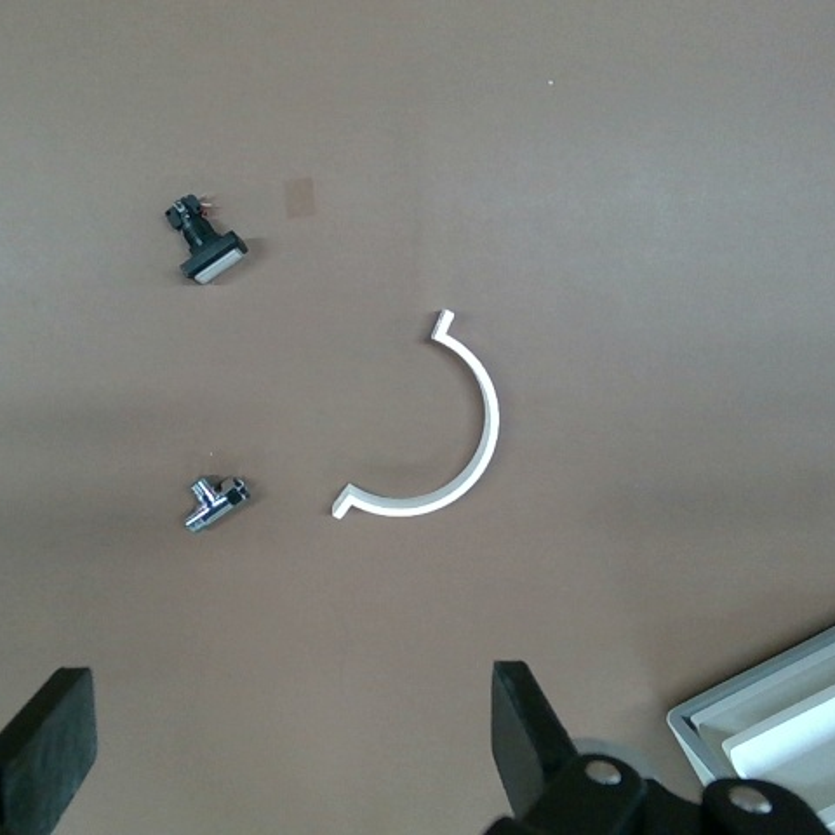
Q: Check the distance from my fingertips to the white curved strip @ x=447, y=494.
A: 0.418 m.
